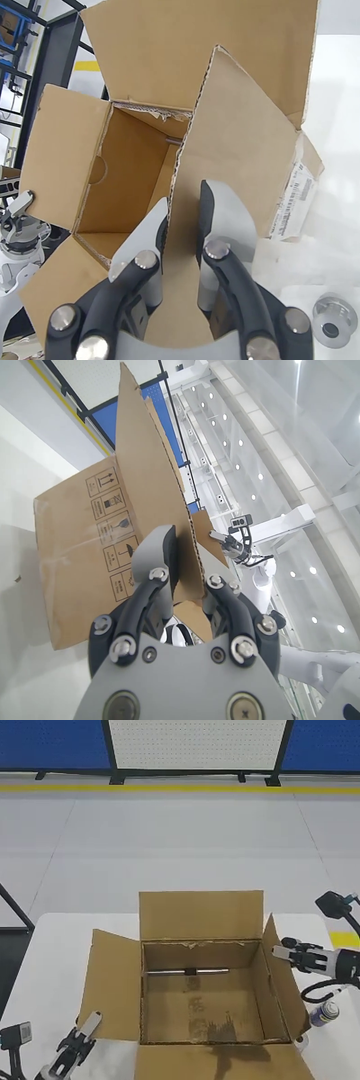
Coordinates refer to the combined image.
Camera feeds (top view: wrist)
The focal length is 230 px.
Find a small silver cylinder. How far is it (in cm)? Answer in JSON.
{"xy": [333, 319], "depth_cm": 29.3}
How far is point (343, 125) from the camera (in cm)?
35.0
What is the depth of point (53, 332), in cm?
6.2
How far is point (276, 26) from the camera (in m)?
0.142
